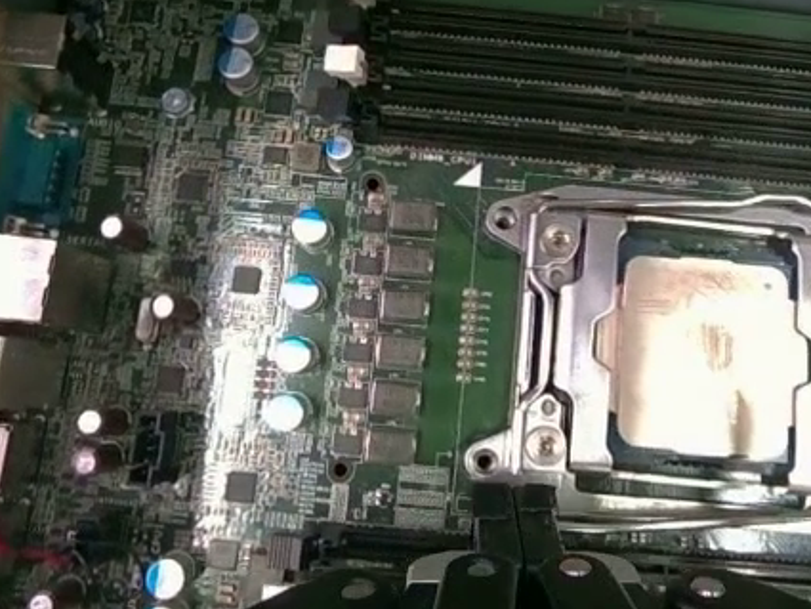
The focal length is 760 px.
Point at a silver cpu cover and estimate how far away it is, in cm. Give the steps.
Position in the image: (699, 356)
Opposite edges: (688, 525), (693, 199)
Apparent size = sqrt((693 - 688)^2 + (525 - 199)^2) = 326 px
Real size: about 7.5 cm
Distance = focal length * real size / apparent size = 760 * 7.5 / 326 = 17.5 cm
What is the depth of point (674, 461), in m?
0.169
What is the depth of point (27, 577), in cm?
15.5
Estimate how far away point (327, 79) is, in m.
0.175
